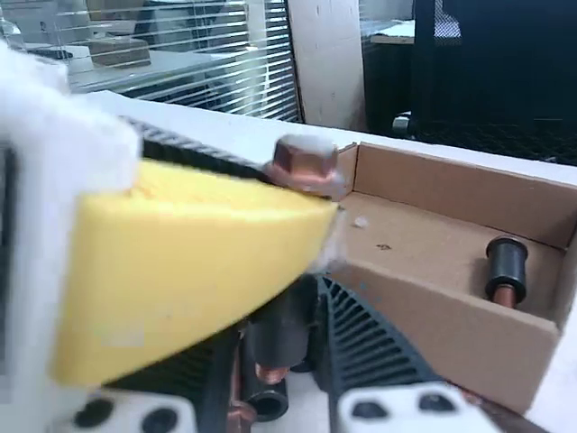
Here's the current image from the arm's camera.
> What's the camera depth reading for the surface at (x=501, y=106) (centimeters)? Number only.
64.0
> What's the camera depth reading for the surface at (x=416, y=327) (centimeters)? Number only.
17.2
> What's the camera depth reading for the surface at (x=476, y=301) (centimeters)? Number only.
15.5
